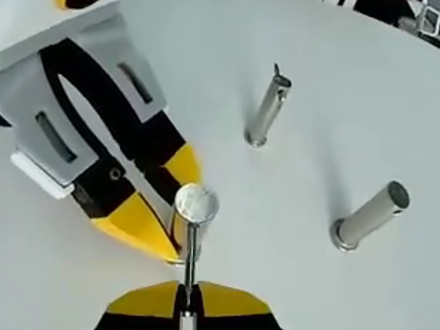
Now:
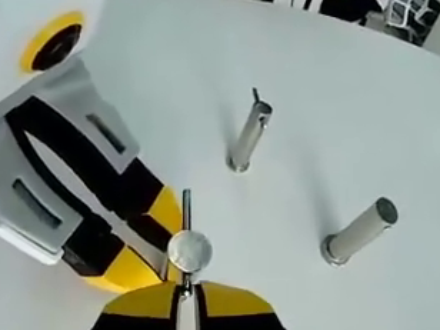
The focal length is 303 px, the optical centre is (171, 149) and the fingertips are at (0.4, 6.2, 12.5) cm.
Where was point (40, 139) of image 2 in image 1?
[71, 81]
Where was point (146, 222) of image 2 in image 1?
[161, 174]
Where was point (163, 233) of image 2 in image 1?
[174, 186]
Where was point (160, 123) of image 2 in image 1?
[187, 92]
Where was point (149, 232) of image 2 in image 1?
[162, 185]
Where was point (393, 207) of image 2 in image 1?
[405, 193]
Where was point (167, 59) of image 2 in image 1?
[197, 34]
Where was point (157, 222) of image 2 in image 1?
[172, 175]
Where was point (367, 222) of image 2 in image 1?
[378, 206]
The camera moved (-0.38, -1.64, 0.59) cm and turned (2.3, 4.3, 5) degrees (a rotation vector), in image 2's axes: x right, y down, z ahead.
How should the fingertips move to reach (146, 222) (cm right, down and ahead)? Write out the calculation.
Match in image 1: (161, 174)
Lens distortion: small
Corrected for the turn = (161, 174) rotated by (-2.3, -4.3, -5) degrees = (141, 188)
Parallax in y = 188 - 222 = -34 px
Pixels from centre = 188 - 149 = 39 px
Depth = (focal length * move down - pixels from centre * move ahead) / parallax = (303 * (-1.64) - 39 * 0.59) / (-34) = (-496.92 - 23.01) / (-34) = -519.93 / (-34) = 15.3 cm
Right of the camera = (x - centre x) * depth / focal length = (146 - 171) * 15.3 / 303 = -1.3 cm
Down from the camera = (y - centre y) * depth / focal length = (222 - 149) * 15.3 / 303 = 3.7 cm
Offset = (right, down, depth) - fingertips = (-1.3, 3.7, 15.3) - (0.4, 6.2, 12.5) = (-1.7, -2.5, 2.8) cm
Between the fingers? no
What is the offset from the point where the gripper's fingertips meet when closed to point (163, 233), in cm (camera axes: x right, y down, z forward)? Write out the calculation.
Match in image 1: (174, 186)
Lens distortion: small
Corrected for the turn = (174, 186) rotated by (-2.3, -4.3, -5) degrees = (155, 199)
Parallax in y = 199 - 233 = -34 px
Pixels from centre = 199 - 149 = 50 px
Depth = (focal length * move down - pixels from centre * move ahead) / parallax = (303 * (-1.64) - 50 * 0.59) / (-34) = (-496.92 - 29.5) / (-34) = -526.42 / (-34) = 15.5 cm
Right of the camera = (x - centre x) * depth / focal length = (163 - 171) * 15.5 / 303 = -0.4 cm
Down from the camera = (y - centre y) * depth / focal length = (233 - 149) * 15.5 / 303 = 4.3 cm
Offset = (right, down, depth) - fingertips = (-0.4, 4.3, 15.5) - (0.4, 6.2, 12.5) = (-0.8, -1.9, 3.0) cm
Between the fingers? no
